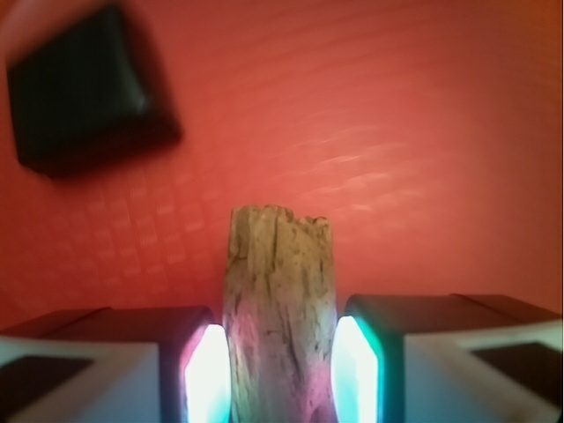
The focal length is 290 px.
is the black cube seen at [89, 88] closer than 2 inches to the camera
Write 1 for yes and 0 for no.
0

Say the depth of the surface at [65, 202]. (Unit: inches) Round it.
around 4 inches

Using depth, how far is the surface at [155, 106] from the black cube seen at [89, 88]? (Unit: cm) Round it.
around 2 centimeters

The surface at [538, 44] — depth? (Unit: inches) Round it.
around 4 inches

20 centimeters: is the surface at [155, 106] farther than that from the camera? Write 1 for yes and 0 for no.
0

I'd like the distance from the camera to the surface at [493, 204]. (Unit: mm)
around 86 millimeters

